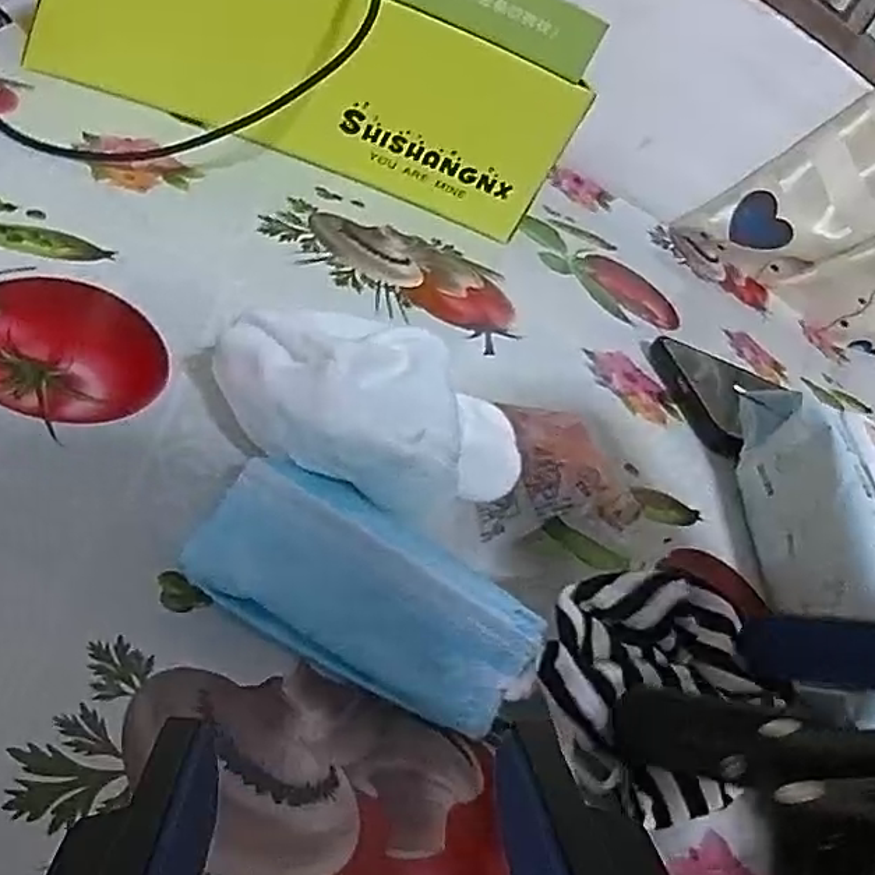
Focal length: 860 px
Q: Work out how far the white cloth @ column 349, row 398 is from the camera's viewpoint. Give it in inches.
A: 7.9 in
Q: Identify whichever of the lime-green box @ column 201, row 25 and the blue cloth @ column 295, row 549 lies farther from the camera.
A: The lime-green box
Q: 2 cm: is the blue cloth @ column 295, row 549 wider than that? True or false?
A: True
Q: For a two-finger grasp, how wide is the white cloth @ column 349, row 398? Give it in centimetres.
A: 4.2 cm
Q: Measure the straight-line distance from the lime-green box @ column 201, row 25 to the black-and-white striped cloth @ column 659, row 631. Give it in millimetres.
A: 329 mm
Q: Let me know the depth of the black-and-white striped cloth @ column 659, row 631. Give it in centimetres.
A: 21.3 cm
